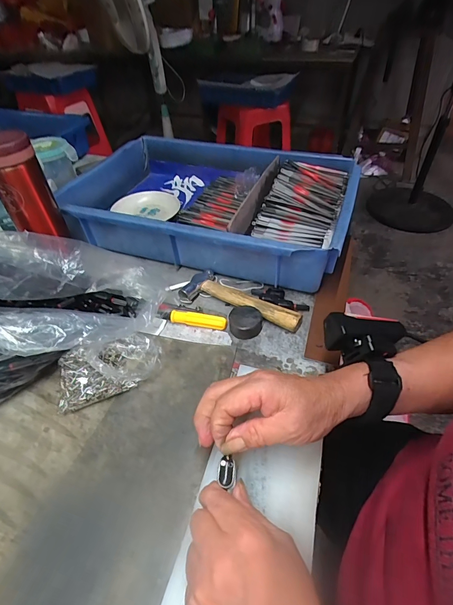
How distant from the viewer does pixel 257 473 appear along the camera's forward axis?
11.11 inches

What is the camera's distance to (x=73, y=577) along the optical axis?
247 mm

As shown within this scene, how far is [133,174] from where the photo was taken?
2.233 ft

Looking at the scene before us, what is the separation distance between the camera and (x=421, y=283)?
139.1 cm

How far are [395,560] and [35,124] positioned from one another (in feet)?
3.35

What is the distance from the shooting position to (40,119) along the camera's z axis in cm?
80.4

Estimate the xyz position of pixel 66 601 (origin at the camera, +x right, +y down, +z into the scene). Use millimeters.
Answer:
(-112, 210, 237)

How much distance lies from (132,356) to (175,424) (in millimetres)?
98

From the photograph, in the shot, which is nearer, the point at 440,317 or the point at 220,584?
the point at 220,584

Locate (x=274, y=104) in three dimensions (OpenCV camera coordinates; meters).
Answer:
(0.232, -0.948, 1.613)

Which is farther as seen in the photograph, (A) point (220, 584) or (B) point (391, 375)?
(B) point (391, 375)

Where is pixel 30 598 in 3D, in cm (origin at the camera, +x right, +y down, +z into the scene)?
(-13.9, 21.0, 23.9)

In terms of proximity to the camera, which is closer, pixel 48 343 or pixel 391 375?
pixel 391 375

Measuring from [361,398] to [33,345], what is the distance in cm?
29.8

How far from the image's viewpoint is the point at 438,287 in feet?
4.50

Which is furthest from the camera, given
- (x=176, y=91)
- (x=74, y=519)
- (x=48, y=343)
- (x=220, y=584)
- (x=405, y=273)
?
(x=176, y=91)

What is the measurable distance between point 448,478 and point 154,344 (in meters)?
0.29

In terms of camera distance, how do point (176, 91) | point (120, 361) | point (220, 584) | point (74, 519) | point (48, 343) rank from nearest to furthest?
point (220, 584) < point (74, 519) < point (48, 343) < point (120, 361) < point (176, 91)

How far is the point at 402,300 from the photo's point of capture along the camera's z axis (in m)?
1.35

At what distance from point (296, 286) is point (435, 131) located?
5.144ft

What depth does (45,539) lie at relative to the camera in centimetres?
26.4

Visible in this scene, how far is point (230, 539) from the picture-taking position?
8.02 inches

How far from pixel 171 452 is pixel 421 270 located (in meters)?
1.45
